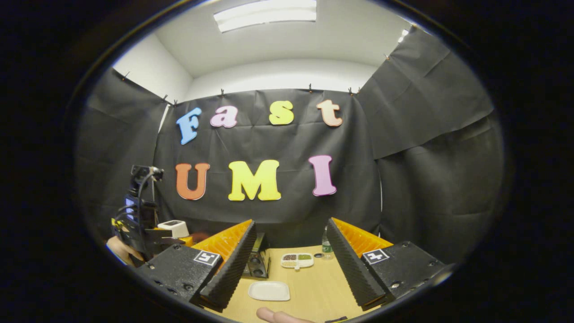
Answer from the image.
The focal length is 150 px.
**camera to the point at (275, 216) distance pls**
84.3cm

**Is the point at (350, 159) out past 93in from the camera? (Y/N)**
N

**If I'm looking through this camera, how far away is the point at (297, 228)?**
82.7cm

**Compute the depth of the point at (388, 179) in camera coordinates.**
78.0cm

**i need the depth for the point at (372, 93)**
86.5cm

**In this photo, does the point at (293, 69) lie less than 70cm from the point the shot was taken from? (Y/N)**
N

